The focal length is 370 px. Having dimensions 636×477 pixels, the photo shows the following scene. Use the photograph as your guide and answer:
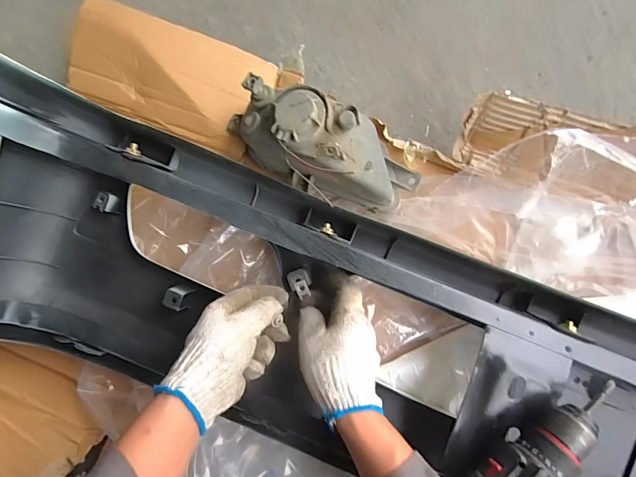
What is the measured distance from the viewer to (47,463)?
371 millimetres

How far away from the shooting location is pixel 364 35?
0.56 m

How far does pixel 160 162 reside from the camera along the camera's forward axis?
0.43 metres

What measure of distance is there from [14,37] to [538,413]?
2.774ft

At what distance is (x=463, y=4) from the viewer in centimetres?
56.9

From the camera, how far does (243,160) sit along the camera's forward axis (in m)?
0.51

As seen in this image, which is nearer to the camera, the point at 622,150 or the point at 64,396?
the point at 622,150

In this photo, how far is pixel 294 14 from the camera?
0.57 metres

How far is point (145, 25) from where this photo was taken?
502mm

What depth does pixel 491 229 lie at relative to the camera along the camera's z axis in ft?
1.53

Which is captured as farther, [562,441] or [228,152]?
[228,152]

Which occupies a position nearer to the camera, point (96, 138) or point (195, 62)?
point (96, 138)

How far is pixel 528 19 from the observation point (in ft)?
1.85

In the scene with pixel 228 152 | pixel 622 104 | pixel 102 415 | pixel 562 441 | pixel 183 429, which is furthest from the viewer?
pixel 622 104

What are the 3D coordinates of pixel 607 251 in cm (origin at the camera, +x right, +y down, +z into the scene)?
(33.0, 1.5, 44.2)

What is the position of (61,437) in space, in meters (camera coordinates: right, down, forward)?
(-0.281, 0.217, 0.396)

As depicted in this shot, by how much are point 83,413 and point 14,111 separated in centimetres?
34.1

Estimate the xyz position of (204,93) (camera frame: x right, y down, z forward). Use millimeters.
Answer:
(-158, -203, 505)

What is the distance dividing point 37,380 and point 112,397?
3.88 inches

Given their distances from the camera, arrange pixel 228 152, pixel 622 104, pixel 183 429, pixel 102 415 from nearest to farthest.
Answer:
pixel 183 429 < pixel 102 415 < pixel 228 152 < pixel 622 104

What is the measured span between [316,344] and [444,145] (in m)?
0.34

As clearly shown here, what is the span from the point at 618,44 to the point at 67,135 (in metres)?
0.76

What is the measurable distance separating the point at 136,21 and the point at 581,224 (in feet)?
2.05
